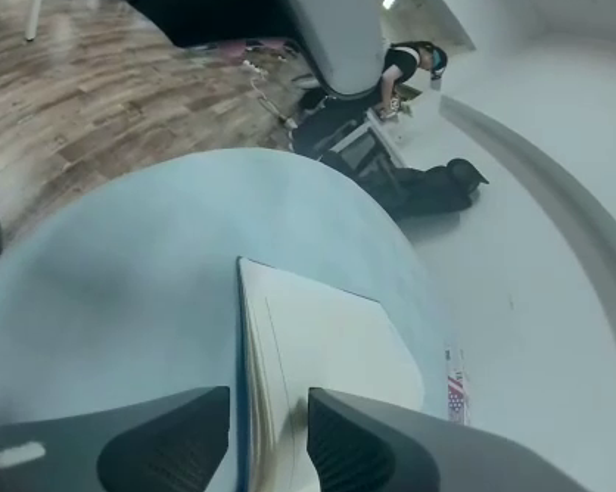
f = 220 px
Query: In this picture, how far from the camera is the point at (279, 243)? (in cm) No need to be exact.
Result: Roughly 20 cm.
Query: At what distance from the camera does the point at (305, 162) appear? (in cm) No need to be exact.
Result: Roughly 31 cm.
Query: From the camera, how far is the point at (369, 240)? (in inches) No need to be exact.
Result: Roughly 14 in.
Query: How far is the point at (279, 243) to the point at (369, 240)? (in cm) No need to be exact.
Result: Roughly 20 cm.
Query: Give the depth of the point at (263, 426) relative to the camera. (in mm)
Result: Roughly 103 mm.
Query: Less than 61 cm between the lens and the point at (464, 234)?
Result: No.
